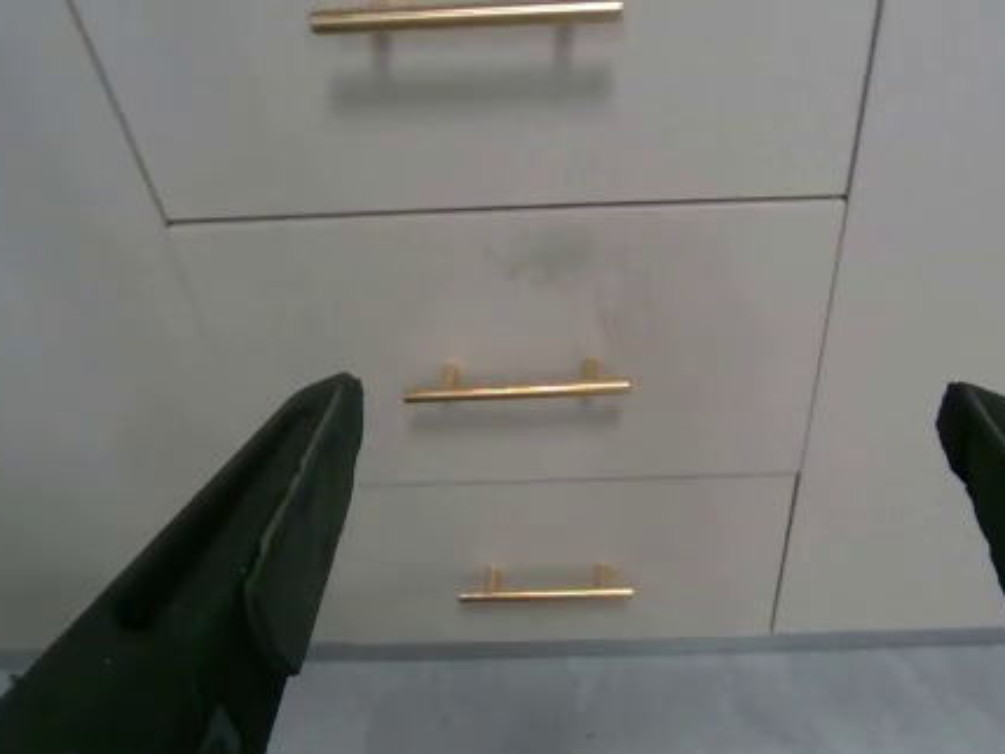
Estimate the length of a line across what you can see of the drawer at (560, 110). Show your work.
Physical size: about 40.2 cm
Endpoints: (122, 110), (858, 110)
Size in the image = 858 - 122 = 736 px
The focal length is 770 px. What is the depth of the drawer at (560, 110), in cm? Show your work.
Depth = focal length * physical size / size in the image = 770 * 40.2 / 736 = 42.1 cm
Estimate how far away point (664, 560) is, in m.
0.70
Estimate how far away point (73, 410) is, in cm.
56.4
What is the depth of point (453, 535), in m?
0.66
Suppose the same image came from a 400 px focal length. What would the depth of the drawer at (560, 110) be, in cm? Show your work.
Depth = focal length * physical size / size in the image = 400 * 40.2 / 736 = 21.8 cm
